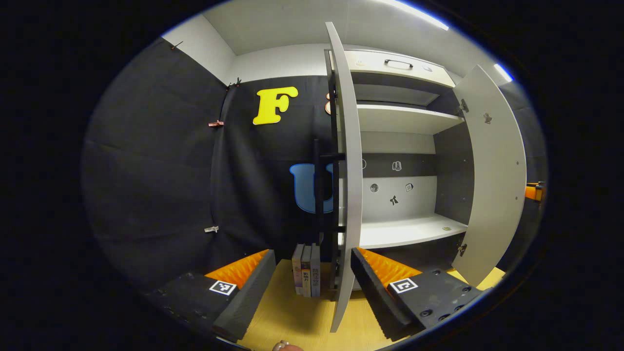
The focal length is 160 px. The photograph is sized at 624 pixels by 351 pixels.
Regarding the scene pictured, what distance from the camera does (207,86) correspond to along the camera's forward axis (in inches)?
23.78

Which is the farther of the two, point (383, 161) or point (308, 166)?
point (308, 166)

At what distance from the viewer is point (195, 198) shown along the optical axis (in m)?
0.631

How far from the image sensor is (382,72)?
1.250ft

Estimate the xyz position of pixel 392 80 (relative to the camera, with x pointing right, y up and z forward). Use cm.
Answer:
(30.4, 41.2, 41.9)

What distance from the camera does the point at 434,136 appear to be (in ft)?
1.893

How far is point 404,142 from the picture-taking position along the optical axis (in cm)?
61.6

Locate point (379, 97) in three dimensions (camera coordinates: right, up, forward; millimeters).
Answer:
(317, 420, 588)

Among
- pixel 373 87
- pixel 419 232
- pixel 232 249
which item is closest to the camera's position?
pixel 419 232

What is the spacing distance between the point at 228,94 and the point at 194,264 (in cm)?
118.6

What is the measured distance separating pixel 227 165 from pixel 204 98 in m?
0.484

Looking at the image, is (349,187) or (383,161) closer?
(349,187)

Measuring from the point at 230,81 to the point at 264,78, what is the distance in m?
0.305

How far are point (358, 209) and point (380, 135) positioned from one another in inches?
23.98

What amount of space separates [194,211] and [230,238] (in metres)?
0.340

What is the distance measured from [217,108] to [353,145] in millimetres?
975

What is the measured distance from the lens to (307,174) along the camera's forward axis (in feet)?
3.010

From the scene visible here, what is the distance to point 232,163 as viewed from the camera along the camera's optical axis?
0.837 meters

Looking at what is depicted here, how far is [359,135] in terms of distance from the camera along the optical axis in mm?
149

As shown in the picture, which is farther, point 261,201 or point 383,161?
point 261,201

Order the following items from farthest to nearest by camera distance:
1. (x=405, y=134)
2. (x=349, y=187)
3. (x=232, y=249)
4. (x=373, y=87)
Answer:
(x=232, y=249), (x=405, y=134), (x=373, y=87), (x=349, y=187)

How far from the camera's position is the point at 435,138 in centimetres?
57.2

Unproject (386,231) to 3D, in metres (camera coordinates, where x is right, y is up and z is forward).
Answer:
(0.270, -0.219, 0.481)
